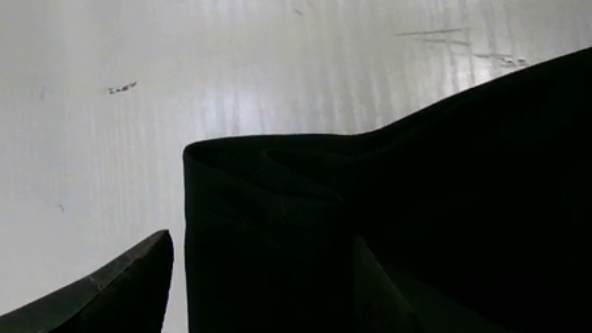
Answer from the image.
claw tip to the shorts seen at <503, 197> distance (metres) ... 0.067
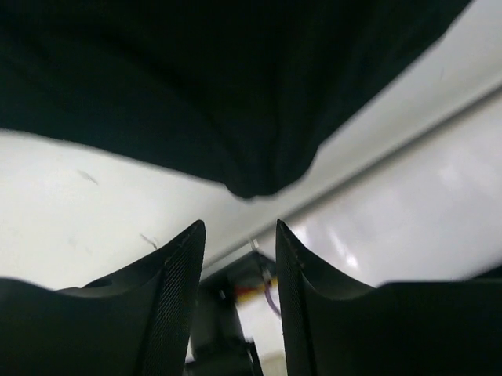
claw tip to the shorts seen at <234, 86> distance (metres) ... 0.087
